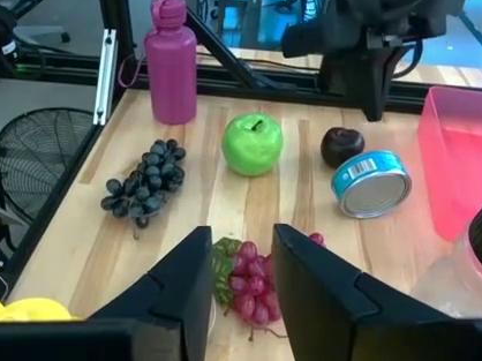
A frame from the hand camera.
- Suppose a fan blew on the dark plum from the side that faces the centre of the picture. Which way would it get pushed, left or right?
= right
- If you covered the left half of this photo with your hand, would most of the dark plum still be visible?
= yes
